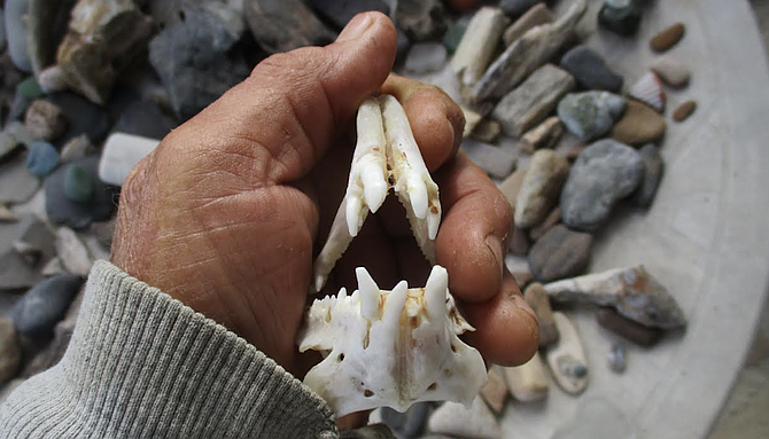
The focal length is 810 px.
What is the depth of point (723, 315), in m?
0.251
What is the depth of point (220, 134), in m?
0.173
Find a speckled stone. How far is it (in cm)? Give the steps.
Position in the image: (599, 183)
Edges: (567, 225), (628, 147)
Size in pixels = sqrt((628 - 567)^2 + (225 - 147)^2) = 99 px
Real size: about 3.3 cm
Distance from the camera = focal length * real size / size in pixels = 810 * 3.3 / 99 = 27.0 cm
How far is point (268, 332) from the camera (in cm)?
17.4
